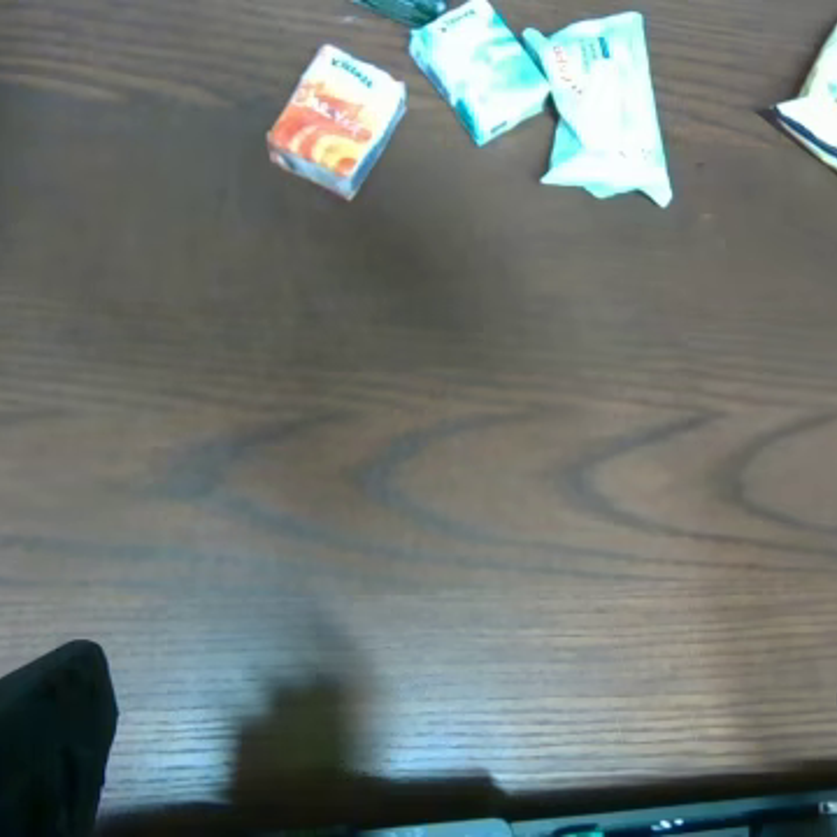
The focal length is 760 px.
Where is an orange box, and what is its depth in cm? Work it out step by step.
Pixel: (342, 112)
Endpoints: (293, 95), (383, 149)
Size in the image = sqrt((383 - 293)^2 + (149 - 95)^2) = 105 px
True size: about 5.6 cm
Depth = focal length * true size / size in the image = 760 * 5.6 / 105 = 40.5 cm
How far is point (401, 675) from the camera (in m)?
0.39
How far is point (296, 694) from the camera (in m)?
0.38
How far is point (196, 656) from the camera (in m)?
0.37
